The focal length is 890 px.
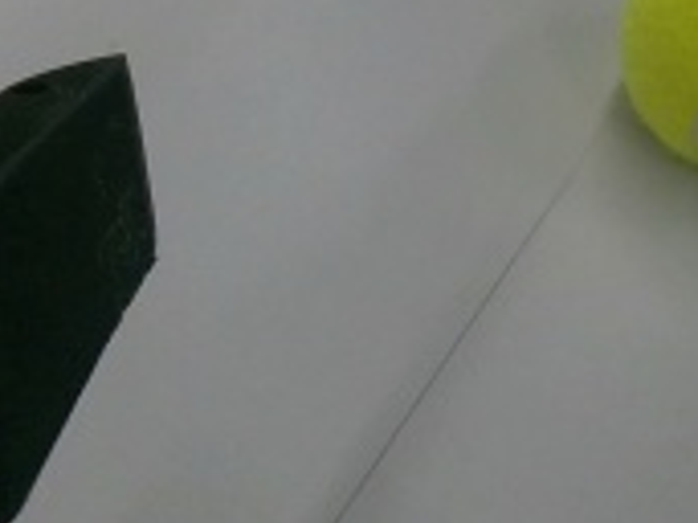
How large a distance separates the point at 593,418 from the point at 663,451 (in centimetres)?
1.6

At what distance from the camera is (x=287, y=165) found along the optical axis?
21.6cm

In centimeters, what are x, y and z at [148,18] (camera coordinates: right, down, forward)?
(-5.2, -6.4, 23.5)

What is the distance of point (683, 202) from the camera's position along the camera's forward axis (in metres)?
0.215

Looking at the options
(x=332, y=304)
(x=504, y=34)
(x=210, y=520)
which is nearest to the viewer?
(x=210, y=520)

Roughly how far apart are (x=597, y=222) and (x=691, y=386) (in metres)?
0.045

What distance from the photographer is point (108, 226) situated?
92mm

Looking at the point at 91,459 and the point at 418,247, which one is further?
the point at 418,247

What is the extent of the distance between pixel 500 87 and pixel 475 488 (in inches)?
4.10

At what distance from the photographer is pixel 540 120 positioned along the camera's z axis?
225mm

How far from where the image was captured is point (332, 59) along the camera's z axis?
0.759 ft

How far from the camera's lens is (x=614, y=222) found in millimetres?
211

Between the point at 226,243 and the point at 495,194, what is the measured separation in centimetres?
6.5

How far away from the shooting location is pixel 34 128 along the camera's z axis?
0.082 m

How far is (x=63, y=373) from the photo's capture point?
3.36 inches

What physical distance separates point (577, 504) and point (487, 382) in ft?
0.101

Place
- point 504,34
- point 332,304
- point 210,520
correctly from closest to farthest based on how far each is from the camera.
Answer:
point 210,520 → point 332,304 → point 504,34

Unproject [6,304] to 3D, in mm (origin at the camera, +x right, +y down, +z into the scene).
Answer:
(-27, 3, 76)

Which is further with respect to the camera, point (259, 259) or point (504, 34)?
point (504, 34)

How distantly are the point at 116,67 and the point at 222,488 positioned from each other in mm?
108

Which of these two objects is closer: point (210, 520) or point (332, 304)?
point (210, 520)

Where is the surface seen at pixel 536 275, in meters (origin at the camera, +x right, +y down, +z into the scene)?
(0.044, 0.003, 0.204)

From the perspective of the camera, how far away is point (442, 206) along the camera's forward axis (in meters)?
0.212
